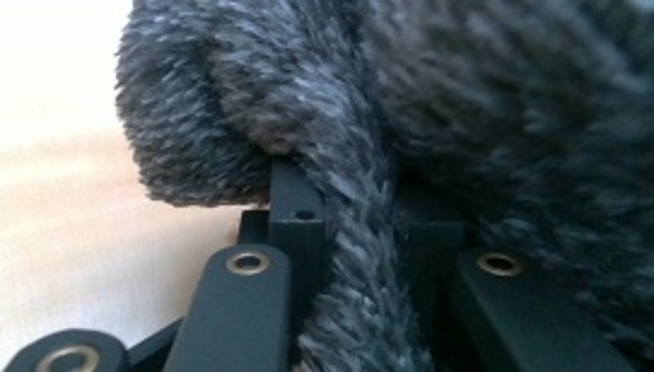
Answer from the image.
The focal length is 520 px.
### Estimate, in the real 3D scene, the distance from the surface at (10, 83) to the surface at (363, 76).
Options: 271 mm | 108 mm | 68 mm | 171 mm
171 mm

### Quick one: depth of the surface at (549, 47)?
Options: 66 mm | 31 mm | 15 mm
66 mm

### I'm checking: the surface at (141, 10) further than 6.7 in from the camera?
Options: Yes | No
No

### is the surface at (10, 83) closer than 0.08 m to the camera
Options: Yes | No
No

